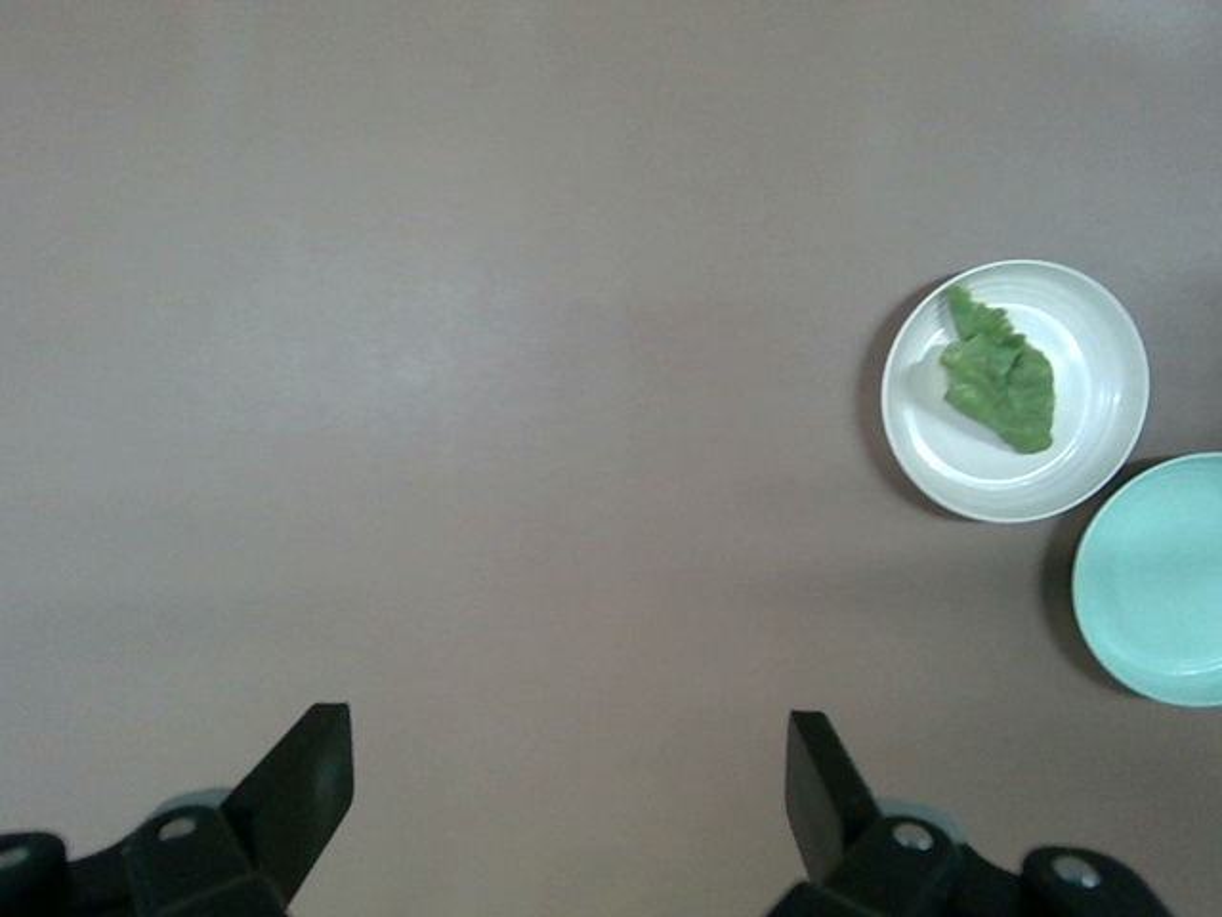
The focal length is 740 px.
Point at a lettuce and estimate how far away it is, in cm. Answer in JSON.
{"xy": [999, 373], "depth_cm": 55.1}
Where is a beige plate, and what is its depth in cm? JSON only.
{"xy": [1098, 411], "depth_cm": 56.3}
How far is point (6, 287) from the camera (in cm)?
60.5
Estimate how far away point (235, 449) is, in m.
0.610
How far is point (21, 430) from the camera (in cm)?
61.5
